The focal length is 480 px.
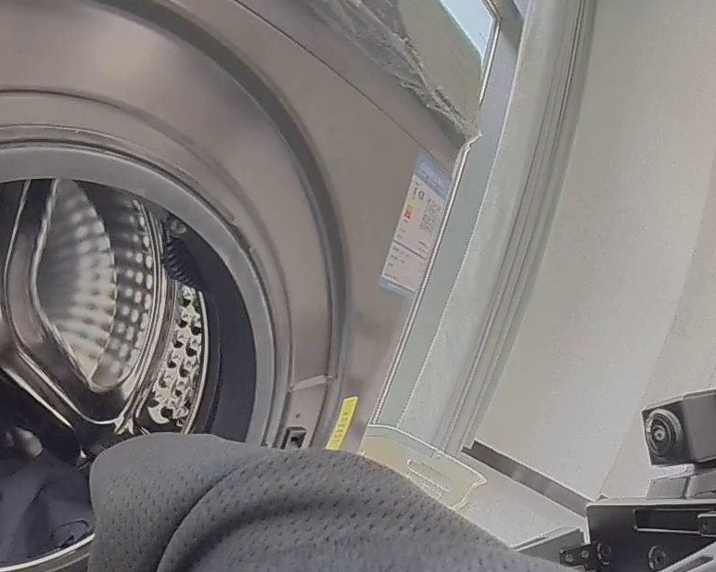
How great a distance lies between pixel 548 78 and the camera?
6.597ft

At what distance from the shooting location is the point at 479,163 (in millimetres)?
2026

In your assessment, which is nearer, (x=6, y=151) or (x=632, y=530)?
(x=6, y=151)

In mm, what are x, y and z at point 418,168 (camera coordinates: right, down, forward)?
(49, -93, 396)

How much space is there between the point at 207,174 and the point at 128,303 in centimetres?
35.0

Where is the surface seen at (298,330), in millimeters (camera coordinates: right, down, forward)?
(-42, 31, 343)

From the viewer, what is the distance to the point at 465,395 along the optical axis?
2.093 meters

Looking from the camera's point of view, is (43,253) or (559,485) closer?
(43,253)

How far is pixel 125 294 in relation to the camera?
535 mm

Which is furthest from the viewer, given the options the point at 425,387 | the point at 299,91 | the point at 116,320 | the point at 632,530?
the point at 425,387

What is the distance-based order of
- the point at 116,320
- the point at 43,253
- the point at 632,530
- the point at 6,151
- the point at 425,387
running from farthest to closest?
the point at 425,387, the point at 116,320, the point at 43,253, the point at 632,530, the point at 6,151

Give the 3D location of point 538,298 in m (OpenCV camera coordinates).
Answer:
(0.886, 0.035, 2.422)

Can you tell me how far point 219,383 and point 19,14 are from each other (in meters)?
0.259

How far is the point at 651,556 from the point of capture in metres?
0.189

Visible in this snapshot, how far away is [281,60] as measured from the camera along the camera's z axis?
0.872 feet

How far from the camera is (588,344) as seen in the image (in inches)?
89.80

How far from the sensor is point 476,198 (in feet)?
6.590

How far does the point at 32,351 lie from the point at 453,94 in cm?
47.4

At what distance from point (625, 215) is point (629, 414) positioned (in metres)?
0.910

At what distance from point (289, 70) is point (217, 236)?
0.104 metres

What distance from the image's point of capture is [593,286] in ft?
7.599

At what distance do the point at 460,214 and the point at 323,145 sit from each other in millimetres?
1765

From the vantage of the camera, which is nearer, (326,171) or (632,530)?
(632,530)
